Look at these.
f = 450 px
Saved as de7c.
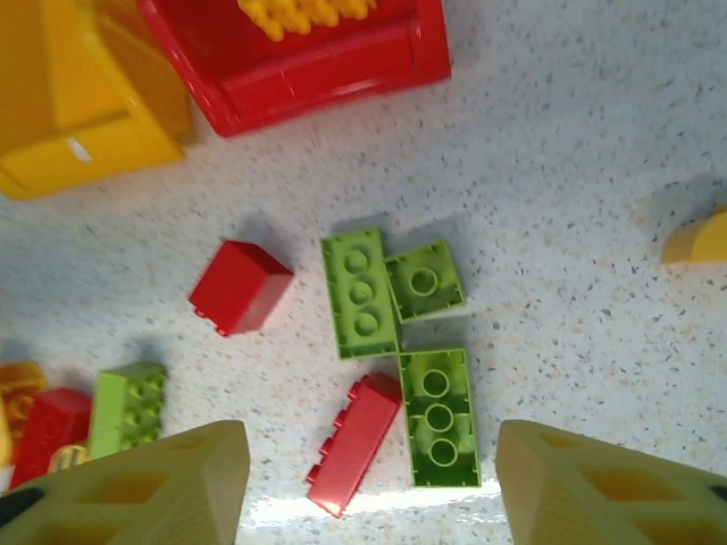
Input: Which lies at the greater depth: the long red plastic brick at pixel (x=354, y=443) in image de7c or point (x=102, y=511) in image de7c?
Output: long red plastic brick at pixel (x=354, y=443) in image de7c
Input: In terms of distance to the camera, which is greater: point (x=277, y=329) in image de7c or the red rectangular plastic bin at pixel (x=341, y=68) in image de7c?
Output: point (x=277, y=329) in image de7c
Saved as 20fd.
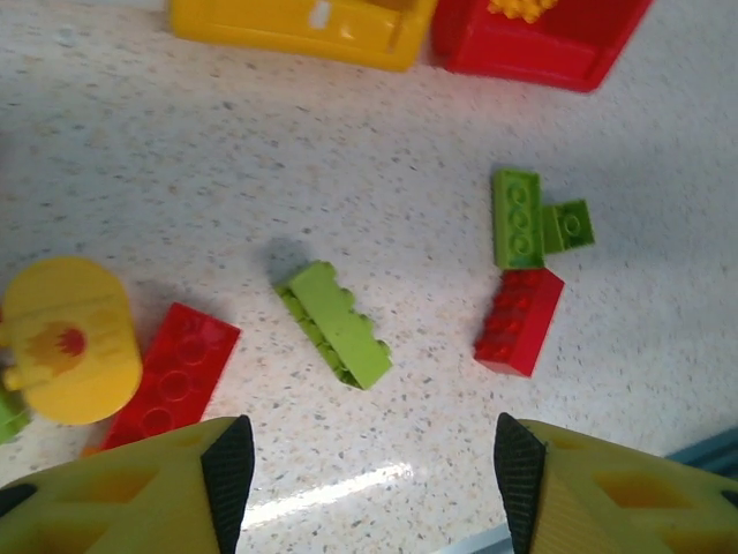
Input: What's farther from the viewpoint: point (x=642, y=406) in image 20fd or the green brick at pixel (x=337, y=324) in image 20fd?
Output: point (x=642, y=406) in image 20fd
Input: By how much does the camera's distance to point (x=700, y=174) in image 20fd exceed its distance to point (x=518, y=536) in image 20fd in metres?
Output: 0.310
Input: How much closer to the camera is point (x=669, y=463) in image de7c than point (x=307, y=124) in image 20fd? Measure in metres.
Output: 0.175
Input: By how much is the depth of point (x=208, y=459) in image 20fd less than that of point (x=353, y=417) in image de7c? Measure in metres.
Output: 0.133
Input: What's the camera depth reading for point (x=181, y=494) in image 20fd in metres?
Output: 0.063
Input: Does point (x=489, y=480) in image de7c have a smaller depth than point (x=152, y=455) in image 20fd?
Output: Nope.
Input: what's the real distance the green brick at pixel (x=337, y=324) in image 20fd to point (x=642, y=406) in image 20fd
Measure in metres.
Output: 0.269
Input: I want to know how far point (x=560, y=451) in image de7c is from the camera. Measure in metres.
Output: 0.074
